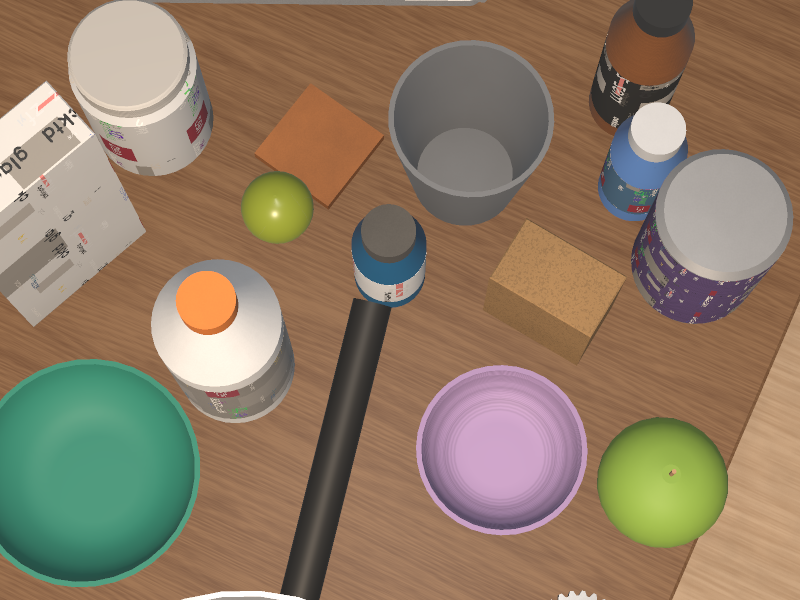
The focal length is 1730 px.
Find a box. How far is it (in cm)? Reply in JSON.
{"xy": [552, 291], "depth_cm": 94.6}
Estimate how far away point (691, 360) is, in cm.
101.7
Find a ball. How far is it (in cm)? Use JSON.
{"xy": [277, 207], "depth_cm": 99.6}
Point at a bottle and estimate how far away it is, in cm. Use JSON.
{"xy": [224, 340], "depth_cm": 87.7}
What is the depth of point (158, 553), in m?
0.956
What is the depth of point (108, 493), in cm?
99.5
